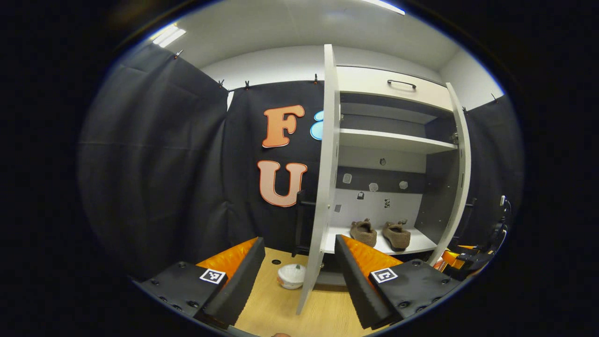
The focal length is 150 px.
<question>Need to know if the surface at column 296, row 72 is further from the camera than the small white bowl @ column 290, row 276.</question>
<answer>yes</answer>
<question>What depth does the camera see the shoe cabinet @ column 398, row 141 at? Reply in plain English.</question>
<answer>The camera is separated from the shoe cabinet @ column 398, row 141 by 0.448 m.</answer>
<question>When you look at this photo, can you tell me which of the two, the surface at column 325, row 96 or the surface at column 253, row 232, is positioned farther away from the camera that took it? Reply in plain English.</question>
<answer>Seen from the camera, of the surface at column 325, row 96 and the surface at column 253, row 232 the further one is the surface at column 253, row 232.</answer>
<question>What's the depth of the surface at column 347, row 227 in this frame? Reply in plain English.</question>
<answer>The surface at column 347, row 227 sits 0.691 m from the camera.</answer>
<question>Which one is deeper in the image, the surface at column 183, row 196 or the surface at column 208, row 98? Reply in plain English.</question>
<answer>Of the pair the surface at column 208, row 98 and the surface at column 183, row 196, the one farther out is the surface at column 208, row 98.</answer>
